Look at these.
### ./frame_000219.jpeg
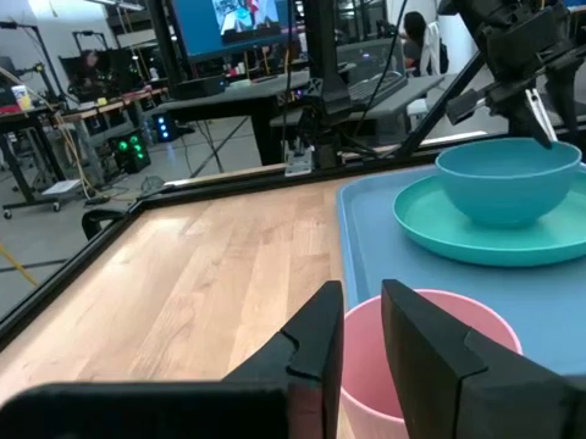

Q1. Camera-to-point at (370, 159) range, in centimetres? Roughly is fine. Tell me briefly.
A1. 76 centimetres, roughly.

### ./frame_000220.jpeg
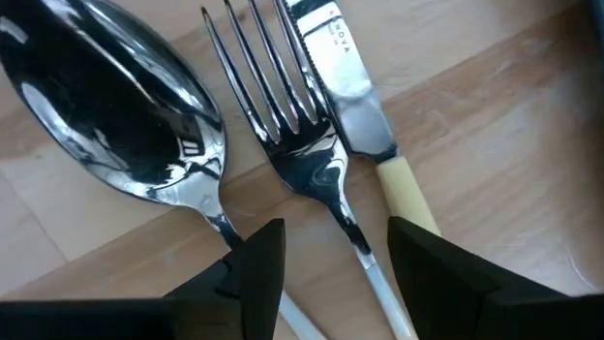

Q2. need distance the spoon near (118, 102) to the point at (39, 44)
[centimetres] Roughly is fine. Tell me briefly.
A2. Around 2 centimetres.

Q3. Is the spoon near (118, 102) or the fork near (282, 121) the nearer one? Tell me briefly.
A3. The spoon, I think.

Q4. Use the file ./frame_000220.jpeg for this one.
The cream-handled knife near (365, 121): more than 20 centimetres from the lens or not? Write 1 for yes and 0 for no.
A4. 0

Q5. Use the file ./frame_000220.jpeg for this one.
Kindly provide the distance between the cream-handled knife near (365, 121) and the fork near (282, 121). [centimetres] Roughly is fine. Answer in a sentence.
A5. That's roughly 3 centimetres.

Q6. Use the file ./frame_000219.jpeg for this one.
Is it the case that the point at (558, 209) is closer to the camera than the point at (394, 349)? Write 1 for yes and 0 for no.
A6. 0

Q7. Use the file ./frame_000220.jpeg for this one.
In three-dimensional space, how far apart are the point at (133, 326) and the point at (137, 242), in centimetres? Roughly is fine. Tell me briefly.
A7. 8 centimetres or so.

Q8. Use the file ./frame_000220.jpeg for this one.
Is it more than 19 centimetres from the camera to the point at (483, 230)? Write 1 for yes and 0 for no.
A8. 0

